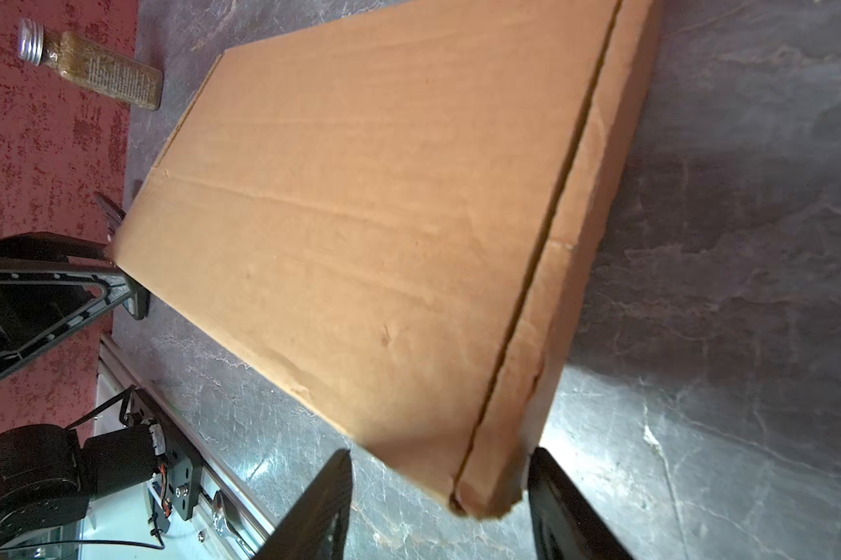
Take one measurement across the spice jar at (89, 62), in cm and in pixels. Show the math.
Real span ≈ 5.2 cm
Edges: (79, 87), (98, 44)
Span in the image = √((98 - 79)² + (87 - 44)²) = 47 px
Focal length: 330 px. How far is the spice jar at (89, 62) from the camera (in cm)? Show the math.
Depth = focal length × real span / span in the image = 330 × 5.2 / 47 = 36.5 cm
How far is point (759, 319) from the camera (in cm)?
12.0
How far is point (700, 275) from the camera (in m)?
0.13
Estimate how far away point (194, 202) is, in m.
0.18
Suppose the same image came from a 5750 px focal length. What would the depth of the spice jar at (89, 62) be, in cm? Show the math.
Depth = focal length × real span / span in the image = 5750 × 5.2 / 47 = 636.2 cm
